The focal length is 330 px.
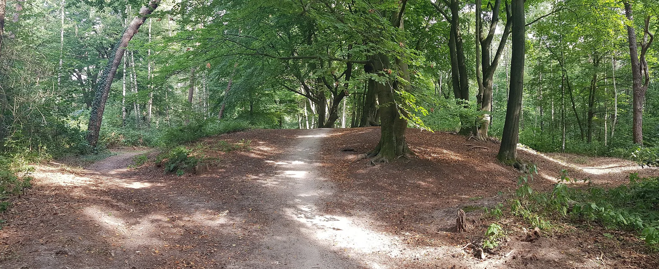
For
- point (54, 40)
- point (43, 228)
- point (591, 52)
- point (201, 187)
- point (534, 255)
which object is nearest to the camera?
point (534, 255)

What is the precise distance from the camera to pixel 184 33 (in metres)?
11.0

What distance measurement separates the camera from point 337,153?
12.1 m

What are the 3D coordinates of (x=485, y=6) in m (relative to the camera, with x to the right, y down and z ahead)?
(7.57, -6.24, 15.87)

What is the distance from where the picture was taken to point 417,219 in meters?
6.49

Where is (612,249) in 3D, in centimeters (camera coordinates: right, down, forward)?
(322, 131, 371)

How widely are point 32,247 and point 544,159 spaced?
605 inches

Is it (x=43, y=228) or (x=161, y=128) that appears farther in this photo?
(x=161, y=128)

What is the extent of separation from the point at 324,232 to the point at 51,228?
4129mm

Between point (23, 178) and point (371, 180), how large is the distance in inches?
309

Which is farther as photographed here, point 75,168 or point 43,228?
point 75,168

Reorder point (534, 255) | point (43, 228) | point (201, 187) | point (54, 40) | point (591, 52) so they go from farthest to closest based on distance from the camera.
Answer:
point (54, 40) → point (591, 52) → point (201, 187) → point (43, 228) → point (534, 255)

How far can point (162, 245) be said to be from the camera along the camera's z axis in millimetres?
5012

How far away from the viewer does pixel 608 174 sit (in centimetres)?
1103

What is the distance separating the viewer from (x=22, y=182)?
616 centimetres

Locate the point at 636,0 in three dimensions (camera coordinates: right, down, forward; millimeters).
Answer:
(12380, -5408, 13156)

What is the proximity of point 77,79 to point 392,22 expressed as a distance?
29445mm

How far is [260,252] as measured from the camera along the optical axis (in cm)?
506

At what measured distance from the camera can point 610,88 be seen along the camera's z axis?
67.9ft

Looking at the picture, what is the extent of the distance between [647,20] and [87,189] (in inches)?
844

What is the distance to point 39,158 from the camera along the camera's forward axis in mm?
8953

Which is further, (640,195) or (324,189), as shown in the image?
(324,189)

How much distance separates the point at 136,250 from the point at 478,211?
5.54m
